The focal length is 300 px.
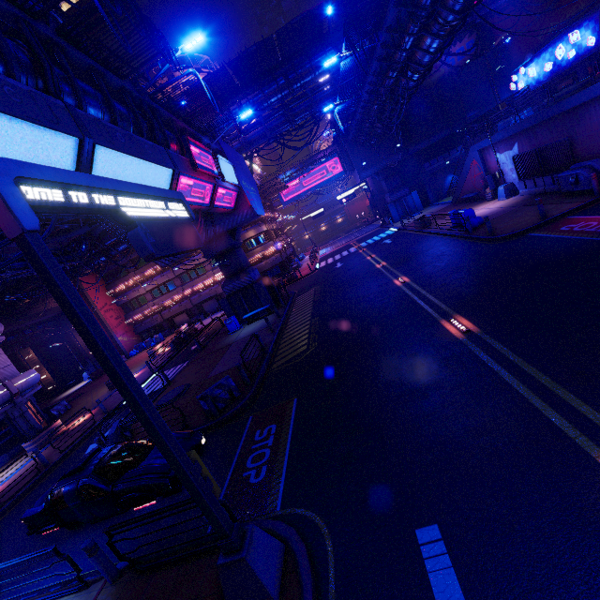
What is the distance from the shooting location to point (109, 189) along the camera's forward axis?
554 cm

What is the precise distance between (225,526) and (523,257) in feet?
45.3

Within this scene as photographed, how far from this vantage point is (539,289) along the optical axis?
31.2 ft

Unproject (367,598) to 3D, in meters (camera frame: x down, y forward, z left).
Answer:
(4.21, 4.23, -0.96)

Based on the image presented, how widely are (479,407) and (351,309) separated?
10.2 m

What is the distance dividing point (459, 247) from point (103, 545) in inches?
788

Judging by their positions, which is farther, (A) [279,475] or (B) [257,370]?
(B) [257,370]

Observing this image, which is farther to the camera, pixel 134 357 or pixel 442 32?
pixel 134 357

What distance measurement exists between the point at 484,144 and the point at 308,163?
1536 inches

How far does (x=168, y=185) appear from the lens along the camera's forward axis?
41.4ft

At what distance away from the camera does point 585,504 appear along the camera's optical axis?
407 centimetres

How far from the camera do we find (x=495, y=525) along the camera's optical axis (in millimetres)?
4328

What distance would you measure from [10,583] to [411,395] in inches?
478

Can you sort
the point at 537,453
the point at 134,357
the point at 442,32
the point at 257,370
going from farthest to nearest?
the point at 134,357 → the point at 442,32 → the point at 257,370 → the point at 537,453

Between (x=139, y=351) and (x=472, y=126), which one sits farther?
(x=139, y=351)

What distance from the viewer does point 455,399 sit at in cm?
689

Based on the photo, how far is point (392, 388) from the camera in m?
8.34

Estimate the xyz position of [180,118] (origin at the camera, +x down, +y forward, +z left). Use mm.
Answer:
(-9273, 15336, 6110)

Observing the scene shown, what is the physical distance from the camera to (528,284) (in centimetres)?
1009

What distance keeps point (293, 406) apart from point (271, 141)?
27188mm

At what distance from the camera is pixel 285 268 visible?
43.1 meters

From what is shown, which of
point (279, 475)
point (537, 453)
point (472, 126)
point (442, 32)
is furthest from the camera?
point (472, 126)

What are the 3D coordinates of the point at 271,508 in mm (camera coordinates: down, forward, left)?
(4506, 6480, 618)
